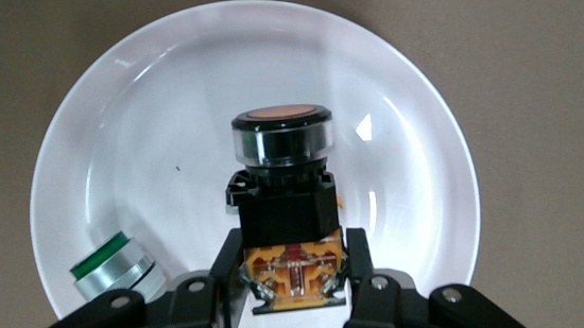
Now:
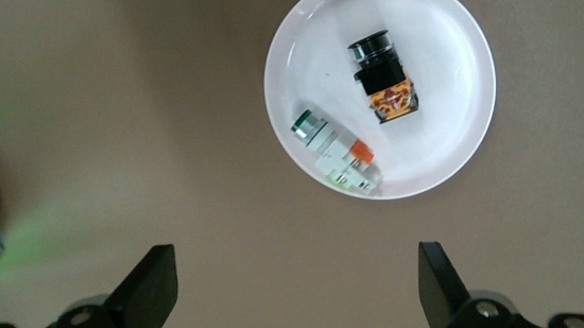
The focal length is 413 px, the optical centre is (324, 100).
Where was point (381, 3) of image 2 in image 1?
[312, 69]
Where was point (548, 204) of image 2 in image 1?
out of view
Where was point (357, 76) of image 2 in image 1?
[233, 196]
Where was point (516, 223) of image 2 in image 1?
out of view
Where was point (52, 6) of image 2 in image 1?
out of view
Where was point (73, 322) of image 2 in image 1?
on the gripper
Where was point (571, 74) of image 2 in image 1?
[571, 261]
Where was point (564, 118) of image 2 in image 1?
[543, 323]
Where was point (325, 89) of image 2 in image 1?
[167, 194]
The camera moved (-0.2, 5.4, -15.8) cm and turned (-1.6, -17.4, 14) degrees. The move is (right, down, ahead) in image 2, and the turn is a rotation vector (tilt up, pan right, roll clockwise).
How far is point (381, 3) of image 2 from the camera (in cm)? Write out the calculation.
Match in image 1: (312, 69)
Lens distortion: small
Without the rotation = (312, 69) rotated by (1.6, 17.4, -14) degrees = (430, 44)
Shift in x = 430 − 381 = 49 px
Pixels from centre = 430 − 324 = 106 px
Depth = (focal length × move right − pixels from centre × move ahead) ÷ shift = (413 × (-0.2) − 106 × (-15.8)) ÷ 49 = (-82.6 − (-1674.8)) ÷ 49 = 1592.2 ÷ 49 = 32.5 cm
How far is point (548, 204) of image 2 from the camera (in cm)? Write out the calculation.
Match in image 1: out of view, so can't triangulate
Depth ≈ 32.5 cm
